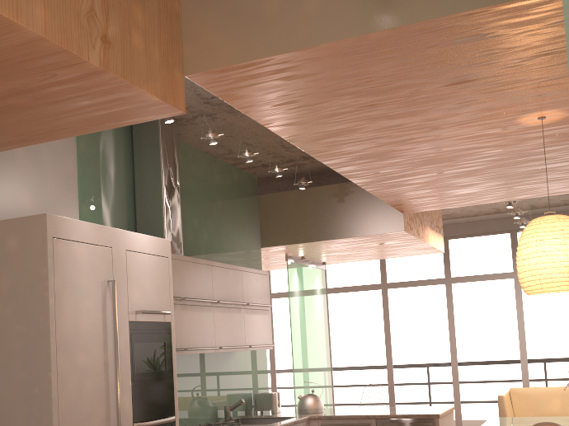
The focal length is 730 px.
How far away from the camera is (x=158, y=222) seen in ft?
18.1

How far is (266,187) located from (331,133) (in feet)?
13.5

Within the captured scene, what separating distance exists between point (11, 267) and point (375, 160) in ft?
8.37

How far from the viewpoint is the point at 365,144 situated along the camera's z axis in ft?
15.4

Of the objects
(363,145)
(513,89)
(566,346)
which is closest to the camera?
(513,89)

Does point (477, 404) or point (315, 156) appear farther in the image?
point (477, 404)

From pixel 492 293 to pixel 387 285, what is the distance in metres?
1.64

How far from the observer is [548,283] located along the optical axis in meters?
4.03

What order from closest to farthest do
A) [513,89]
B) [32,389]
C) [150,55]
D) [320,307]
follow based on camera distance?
[150,55] → [32,389] → [513,89] → [320,307]

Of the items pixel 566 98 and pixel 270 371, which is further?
pixel 270 371

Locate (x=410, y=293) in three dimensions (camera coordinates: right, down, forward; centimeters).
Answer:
(200, 129, 1155)

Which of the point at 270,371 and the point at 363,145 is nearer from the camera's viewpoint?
the point at 363,145

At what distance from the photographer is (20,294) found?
12.0 feet

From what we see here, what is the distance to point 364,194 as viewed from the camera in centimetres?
745

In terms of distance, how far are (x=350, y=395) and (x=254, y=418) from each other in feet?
17.3

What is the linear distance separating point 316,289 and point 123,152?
4329mm

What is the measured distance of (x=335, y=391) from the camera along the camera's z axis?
1177 centimetres

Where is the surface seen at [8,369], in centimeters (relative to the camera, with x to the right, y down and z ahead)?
(-140, 79, 361)

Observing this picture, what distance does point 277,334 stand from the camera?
12318 mm

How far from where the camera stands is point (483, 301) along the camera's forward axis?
1111 centimetres

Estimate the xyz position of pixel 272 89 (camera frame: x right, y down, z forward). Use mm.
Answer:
(-59, -596, 3625)

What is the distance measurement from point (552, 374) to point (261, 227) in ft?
17.9

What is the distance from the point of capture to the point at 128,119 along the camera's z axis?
3389mm
